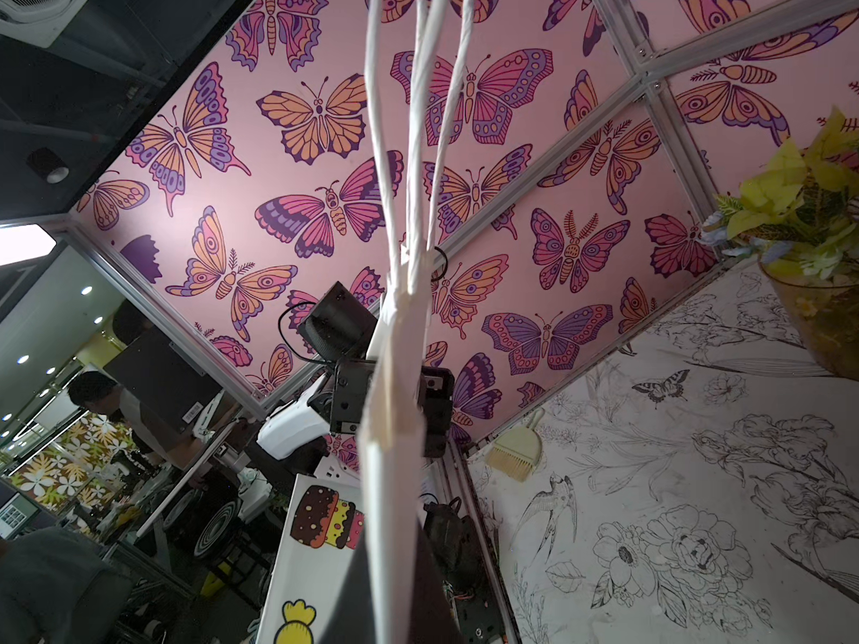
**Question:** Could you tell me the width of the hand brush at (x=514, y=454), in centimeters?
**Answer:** 8.5cm.

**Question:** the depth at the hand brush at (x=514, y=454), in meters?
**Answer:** 0.762m.

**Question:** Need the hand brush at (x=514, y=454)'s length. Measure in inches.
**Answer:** 6.2in.

